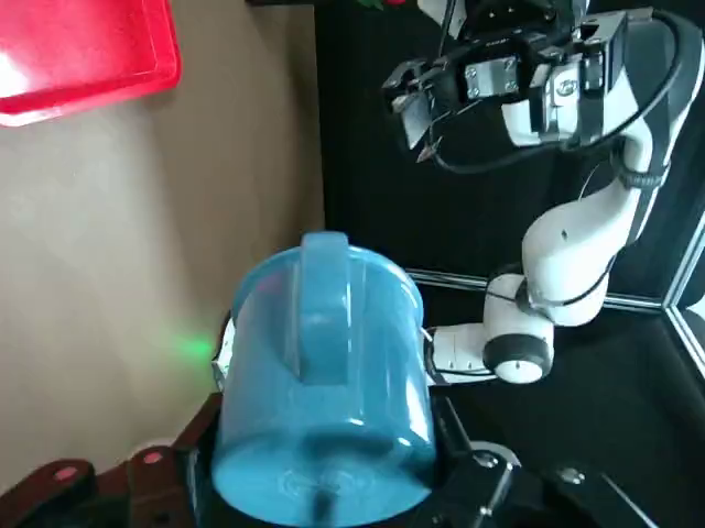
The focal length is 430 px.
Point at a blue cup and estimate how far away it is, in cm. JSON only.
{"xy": [324, 444], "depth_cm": 10.8}
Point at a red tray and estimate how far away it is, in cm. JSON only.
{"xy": [74, 55], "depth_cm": 52.5}
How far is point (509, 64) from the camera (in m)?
0.326
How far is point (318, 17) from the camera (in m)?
1.242
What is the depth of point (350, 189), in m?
1.489
